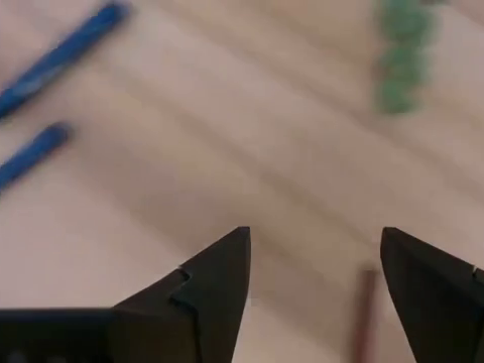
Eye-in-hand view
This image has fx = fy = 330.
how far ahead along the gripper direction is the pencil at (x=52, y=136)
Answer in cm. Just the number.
4.6
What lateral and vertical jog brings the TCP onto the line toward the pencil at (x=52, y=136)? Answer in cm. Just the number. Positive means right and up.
(-11.5, 2.4)
